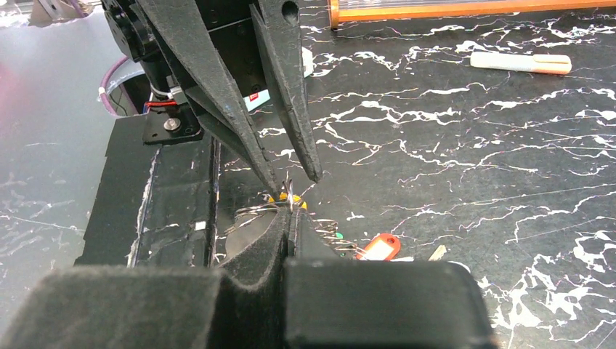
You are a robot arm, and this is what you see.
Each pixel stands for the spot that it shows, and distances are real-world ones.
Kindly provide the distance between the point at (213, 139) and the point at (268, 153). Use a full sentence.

The real-world distance between the point at (213, 139) and the point at (268, 153) is approximately 7.2cm.

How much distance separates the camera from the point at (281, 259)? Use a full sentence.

The estimated depth of the point at (281, 259) from the camera is 9.9cm.

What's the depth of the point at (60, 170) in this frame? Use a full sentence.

In this image, the depth of the point at (60, 170) is roughly 35.2cm.

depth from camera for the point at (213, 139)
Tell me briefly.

The point at (213, 139) sits 37.0cm from the camera.

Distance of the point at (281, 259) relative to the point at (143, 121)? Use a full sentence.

As the crow flies, the point at (143, 121) to the point at (281, 259) is 36.5cm.

